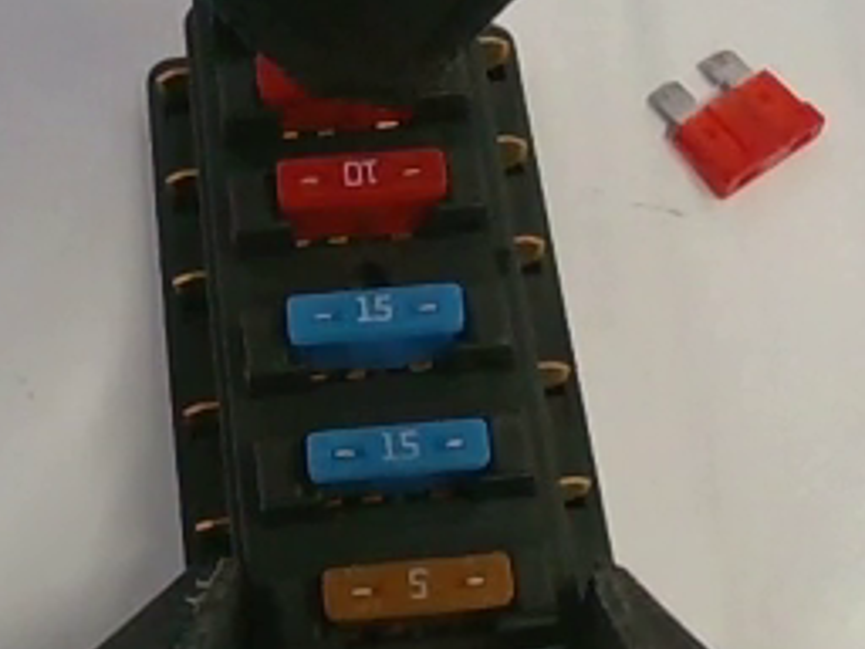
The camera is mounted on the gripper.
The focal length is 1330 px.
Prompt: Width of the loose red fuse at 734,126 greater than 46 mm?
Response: No.

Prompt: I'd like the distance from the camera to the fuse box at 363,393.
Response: Maybe 14.4 cm.

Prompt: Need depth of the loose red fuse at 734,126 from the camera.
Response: It's 18.6 cm away.

